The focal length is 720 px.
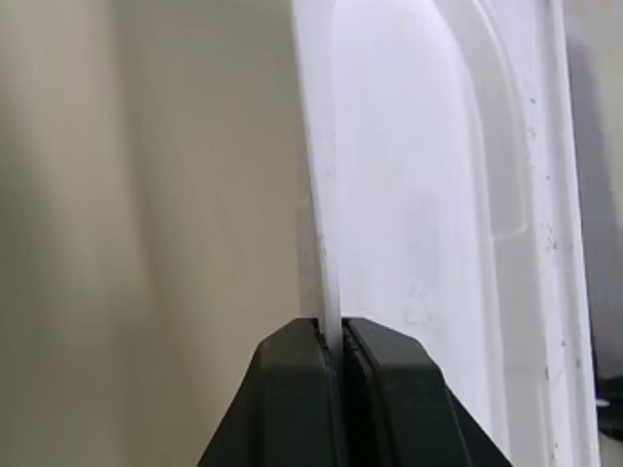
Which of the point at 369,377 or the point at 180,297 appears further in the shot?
the point at 180,297

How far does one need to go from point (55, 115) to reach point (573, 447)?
0.140 m

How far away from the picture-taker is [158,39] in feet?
0.647

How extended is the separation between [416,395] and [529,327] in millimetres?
97

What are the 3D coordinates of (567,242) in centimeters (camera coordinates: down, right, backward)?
(0.2, 6.1, -17.5)

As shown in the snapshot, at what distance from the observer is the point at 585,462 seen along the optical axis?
0.544ft

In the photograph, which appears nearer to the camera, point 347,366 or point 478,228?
point 347,366

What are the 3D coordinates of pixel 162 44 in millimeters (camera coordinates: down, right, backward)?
(-52, -41, -197)

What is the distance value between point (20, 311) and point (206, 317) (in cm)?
4.7

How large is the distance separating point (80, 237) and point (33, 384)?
0.036 m

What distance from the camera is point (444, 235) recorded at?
0.154 metres

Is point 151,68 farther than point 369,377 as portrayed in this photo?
Yes

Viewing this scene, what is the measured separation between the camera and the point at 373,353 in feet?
0.261

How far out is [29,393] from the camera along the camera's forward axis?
133 millimetres

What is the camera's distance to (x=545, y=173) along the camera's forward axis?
0.565ft

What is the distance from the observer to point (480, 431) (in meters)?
0.074

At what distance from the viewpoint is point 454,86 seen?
0.544 feet

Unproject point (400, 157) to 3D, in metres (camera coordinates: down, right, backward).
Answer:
(-0.015, 0.018, -0.147)

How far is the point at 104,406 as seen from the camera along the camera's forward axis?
5.68 inches

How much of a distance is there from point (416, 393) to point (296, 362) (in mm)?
13

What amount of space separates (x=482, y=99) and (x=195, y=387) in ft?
0.307
